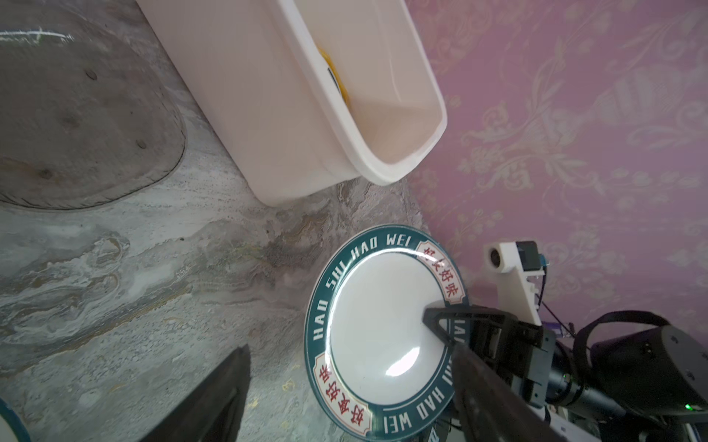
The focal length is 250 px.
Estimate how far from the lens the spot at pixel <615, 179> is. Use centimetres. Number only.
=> 45.0
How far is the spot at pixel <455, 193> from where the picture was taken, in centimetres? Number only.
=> 61.5
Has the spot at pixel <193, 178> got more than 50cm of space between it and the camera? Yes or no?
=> No.
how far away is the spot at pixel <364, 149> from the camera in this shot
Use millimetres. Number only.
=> 175
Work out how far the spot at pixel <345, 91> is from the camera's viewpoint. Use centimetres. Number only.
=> 38.5
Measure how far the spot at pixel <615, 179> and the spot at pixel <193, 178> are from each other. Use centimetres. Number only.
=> 67.3
